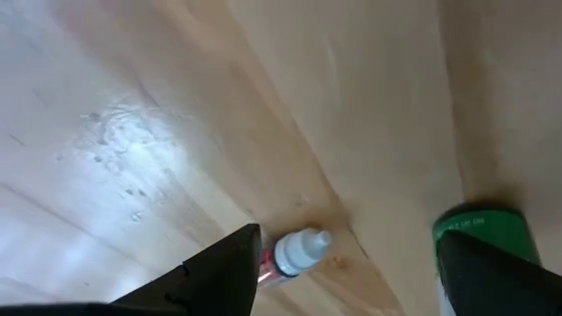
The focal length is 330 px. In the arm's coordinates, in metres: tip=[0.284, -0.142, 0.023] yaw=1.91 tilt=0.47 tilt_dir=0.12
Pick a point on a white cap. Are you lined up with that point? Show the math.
White cap: pixel (302, 249)
Going straight down, the gripper lands at: (355, 200)
Gap right in the image ≈ -0.020 m
Gap up in the image ≈ -0.020 m
Image right, in the arm's axes = (cos(yaw), sin(yaw)) = (cos(1.91), sin(1.91)) = (-0.333, 0.943)
Image up, in the arm's axes = (-sin(yaw), cos(yaw)) = (-0.943, -0.333)
Move = gap right × image right + gap up × image up = -0.020 × (-0.333, 0.943) + (-0.020) × (-0.943, -0.333) = (0.026, -0.012) m
Target = tip + move = (0.284, -0.142) + (0.026, -0.012) = (0.310, -0.154) m
Distance to move = √(0.026² + (-0.012)²) = 0.029 m
Lined up (within 0.02 m)? 0.029 ≥ 0.02, so no
